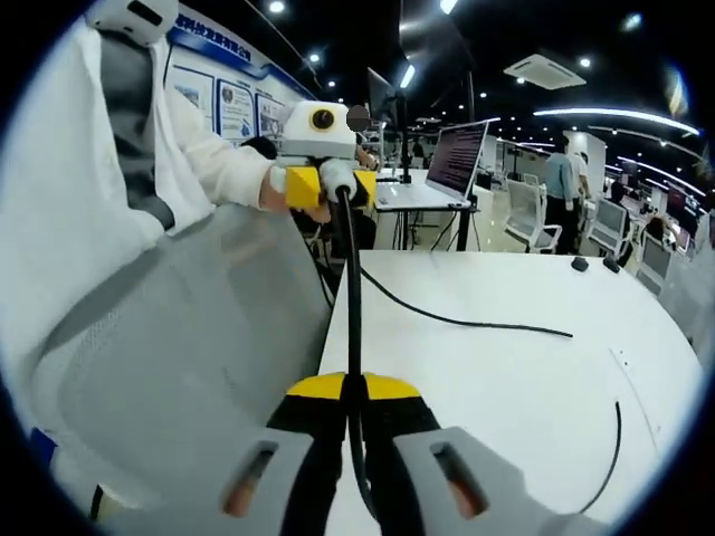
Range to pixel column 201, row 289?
~21.2cm
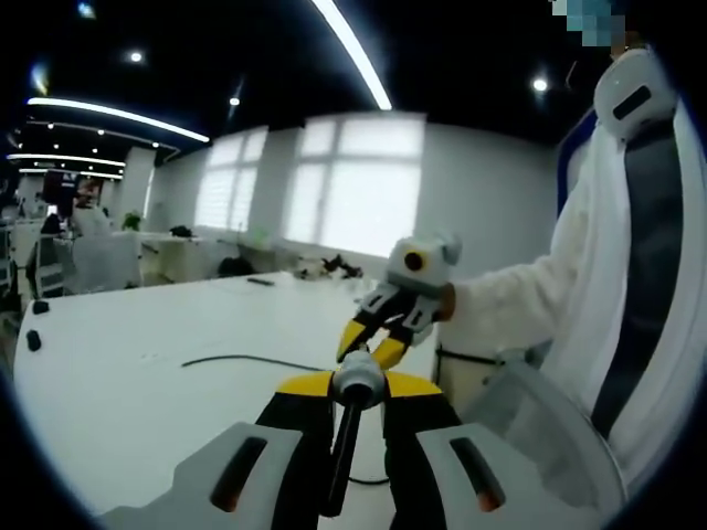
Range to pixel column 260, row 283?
~130.8cm
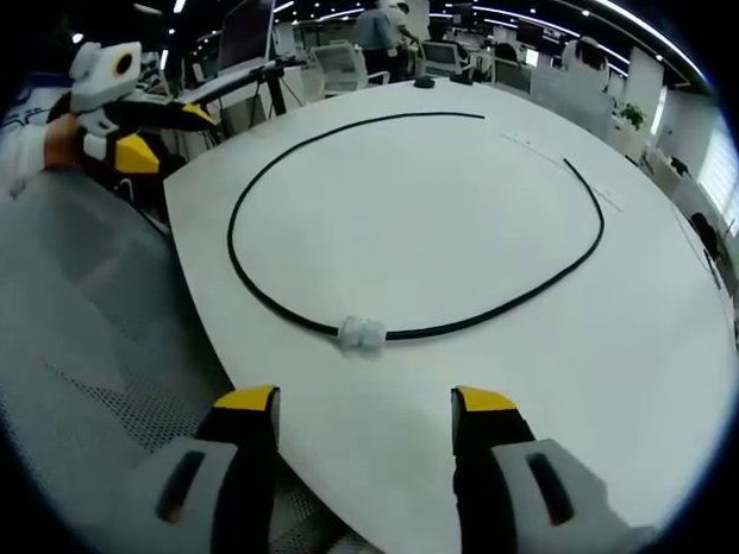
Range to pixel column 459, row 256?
~22.0cm
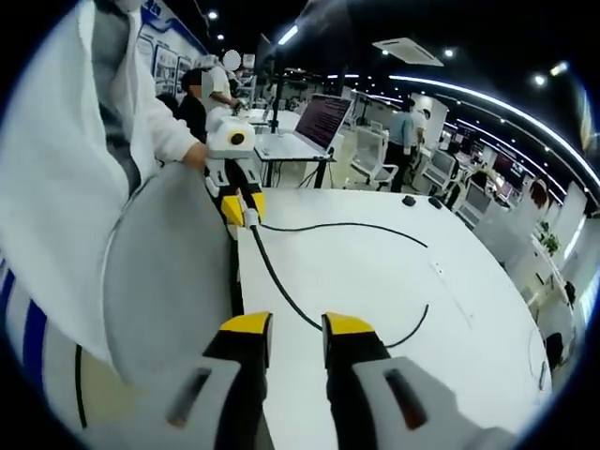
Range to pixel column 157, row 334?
~13.5cm
